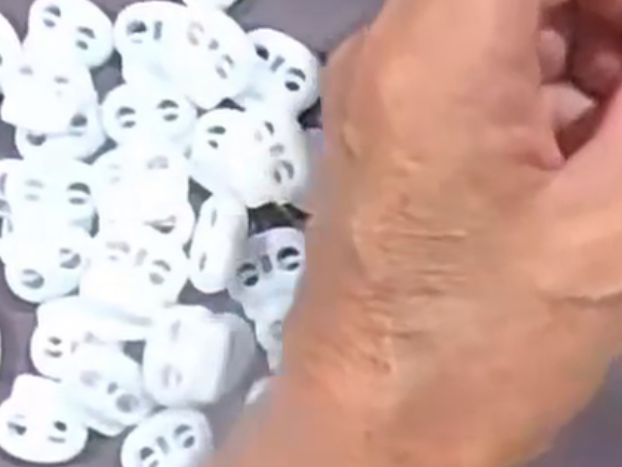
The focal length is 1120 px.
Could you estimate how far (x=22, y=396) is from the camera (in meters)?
0.263

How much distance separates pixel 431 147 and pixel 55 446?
12.8 cm

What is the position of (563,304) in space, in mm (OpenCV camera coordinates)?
(41, 12, 182)

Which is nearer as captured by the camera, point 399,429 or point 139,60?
point 399,429

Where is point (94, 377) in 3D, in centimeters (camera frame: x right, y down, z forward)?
(-4.9, 3.2, 25.5)

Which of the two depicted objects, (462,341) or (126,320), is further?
(126,320)

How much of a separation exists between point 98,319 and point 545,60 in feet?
0.376

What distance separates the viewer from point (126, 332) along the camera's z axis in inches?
10.02

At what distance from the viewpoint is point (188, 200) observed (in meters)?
0.257

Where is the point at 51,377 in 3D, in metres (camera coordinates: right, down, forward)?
(-0.060, 0.033, 0.261)

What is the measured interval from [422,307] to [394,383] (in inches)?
0.53

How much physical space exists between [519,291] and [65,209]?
4.79 inches

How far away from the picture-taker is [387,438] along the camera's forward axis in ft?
0.607

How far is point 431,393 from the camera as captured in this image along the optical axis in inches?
7.23

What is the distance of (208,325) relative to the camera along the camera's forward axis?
25.1 cm

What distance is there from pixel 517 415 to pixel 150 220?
0.104m

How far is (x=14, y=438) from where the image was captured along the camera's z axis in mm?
261

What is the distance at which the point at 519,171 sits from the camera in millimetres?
186

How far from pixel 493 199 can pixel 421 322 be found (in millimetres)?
23

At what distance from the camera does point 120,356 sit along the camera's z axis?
0.843 ft
